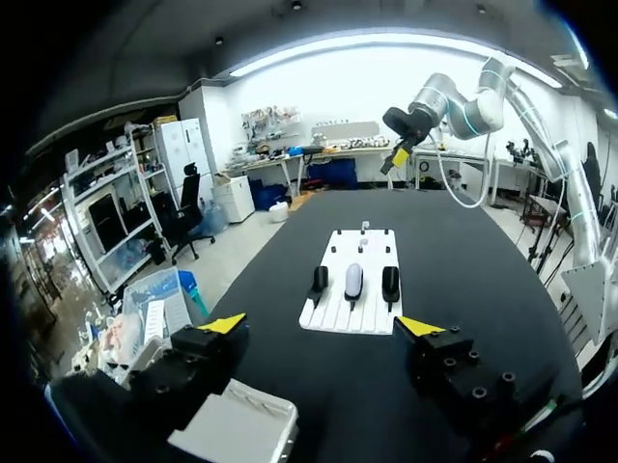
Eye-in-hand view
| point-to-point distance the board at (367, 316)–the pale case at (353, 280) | 0.06 m. |
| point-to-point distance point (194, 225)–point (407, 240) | 2.56 m. |
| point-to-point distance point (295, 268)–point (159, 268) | 2.65 m. |
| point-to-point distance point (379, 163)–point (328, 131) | 0.93 m. |
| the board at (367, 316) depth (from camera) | 0.29 m. |
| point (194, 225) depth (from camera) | 2.23 m. |
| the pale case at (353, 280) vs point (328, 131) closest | The pale case at (353, 280). |
